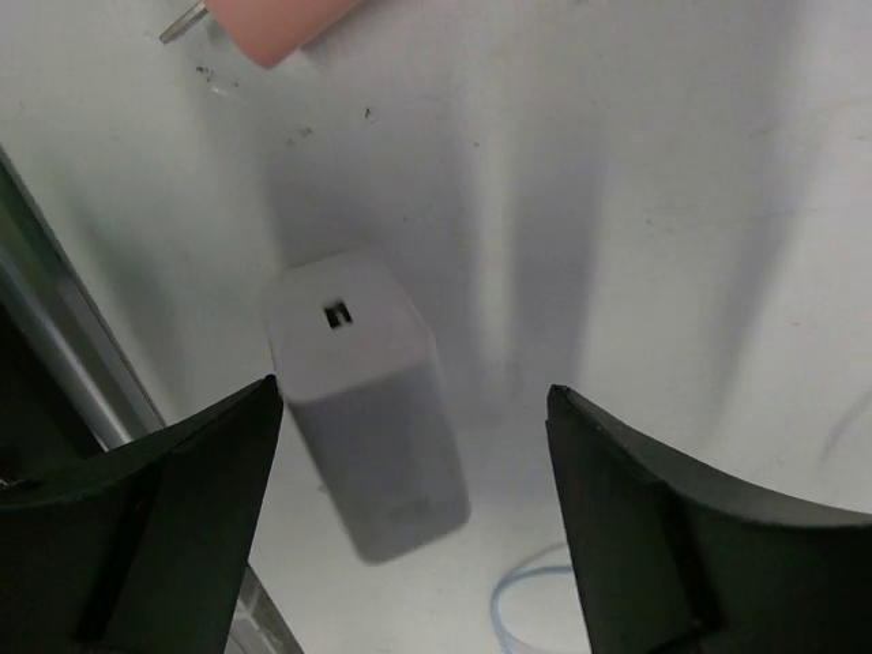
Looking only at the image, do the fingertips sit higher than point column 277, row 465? yes
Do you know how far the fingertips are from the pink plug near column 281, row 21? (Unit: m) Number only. 0.094
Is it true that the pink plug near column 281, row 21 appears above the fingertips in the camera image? yes
